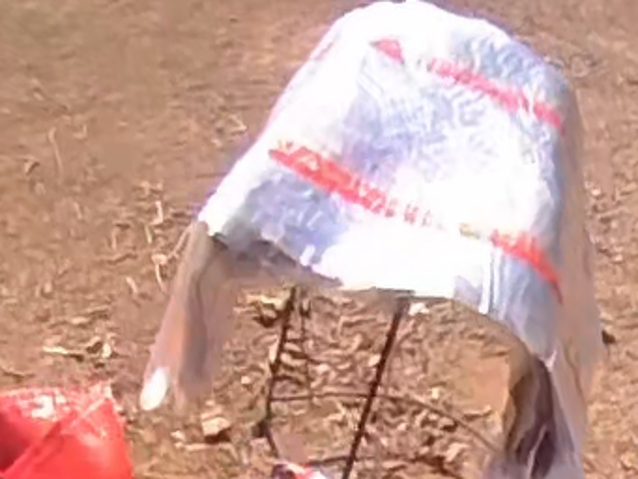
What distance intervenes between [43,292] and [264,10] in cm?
103.5

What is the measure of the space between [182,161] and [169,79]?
0.830 ft

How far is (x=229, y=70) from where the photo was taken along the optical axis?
7.722ft

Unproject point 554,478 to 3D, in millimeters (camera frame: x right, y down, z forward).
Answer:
(223, 225, 1017)

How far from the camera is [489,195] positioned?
3.549 feet

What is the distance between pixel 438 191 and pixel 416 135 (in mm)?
72

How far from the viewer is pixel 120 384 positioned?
1651mm

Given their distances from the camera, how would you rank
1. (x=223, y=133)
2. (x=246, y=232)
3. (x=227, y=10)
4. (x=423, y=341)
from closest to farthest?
(x=246, y=232), (x=423, y=341), (x=223, y=133), (x=227, y=10)

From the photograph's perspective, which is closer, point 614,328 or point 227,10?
point 614,328

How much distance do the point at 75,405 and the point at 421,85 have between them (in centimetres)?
50.4

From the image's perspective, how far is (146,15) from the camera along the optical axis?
2382 millimetres

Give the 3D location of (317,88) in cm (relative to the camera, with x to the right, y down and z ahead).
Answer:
(-0.1, -15.2, 111.4)

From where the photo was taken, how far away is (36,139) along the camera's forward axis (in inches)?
83.24

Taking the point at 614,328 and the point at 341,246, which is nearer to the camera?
the point at 341,246

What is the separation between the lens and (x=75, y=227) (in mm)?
1925

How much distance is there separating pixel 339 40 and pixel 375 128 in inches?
6.57

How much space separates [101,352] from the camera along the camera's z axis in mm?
1685

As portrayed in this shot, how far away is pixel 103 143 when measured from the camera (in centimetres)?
210.9

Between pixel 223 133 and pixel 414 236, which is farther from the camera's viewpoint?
pixel 223 133

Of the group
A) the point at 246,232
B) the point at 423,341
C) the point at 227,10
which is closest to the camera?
the point at 246,232

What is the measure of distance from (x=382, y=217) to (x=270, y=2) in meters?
1.652

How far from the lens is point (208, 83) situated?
2.311 meters

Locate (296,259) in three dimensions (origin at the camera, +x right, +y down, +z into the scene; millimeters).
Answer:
(-19, 17, 955)
